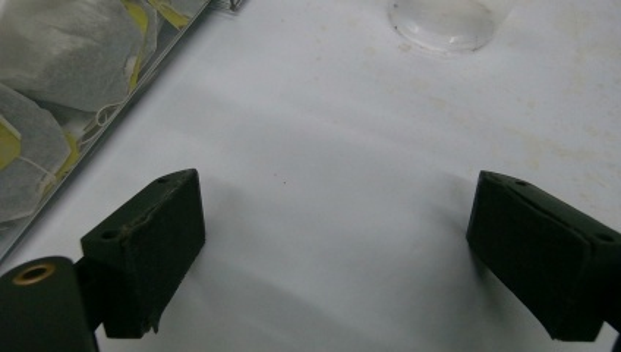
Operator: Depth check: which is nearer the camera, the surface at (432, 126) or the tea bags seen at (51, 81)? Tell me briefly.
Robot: The tea bags seen at (51, 81) is closest.
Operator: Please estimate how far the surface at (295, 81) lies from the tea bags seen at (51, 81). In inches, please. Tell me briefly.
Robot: approx 3.1 in
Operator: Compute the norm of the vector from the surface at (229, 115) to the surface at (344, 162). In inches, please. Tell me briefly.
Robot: My estimate is 1.9 in.
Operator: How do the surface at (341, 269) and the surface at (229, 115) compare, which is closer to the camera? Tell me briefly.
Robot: The surface at (341, 269) is nearer the lens.
